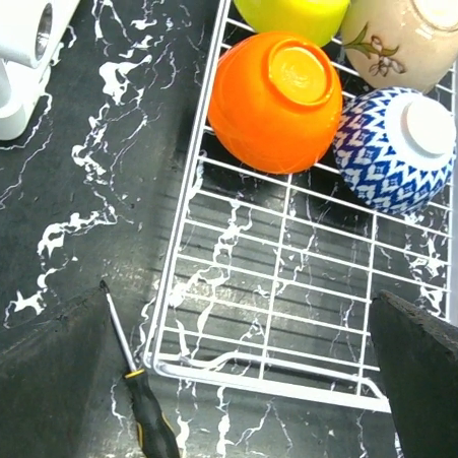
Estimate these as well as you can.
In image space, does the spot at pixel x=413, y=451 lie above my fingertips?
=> no
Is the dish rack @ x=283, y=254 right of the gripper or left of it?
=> right
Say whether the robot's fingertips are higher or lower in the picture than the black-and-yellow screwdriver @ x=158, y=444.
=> higher
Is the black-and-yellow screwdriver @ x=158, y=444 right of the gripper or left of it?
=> left
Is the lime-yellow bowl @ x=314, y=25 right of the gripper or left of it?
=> right
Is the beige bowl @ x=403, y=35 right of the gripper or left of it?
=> right
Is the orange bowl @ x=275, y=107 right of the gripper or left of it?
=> right
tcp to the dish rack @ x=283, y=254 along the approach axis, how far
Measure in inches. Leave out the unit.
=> 6.6
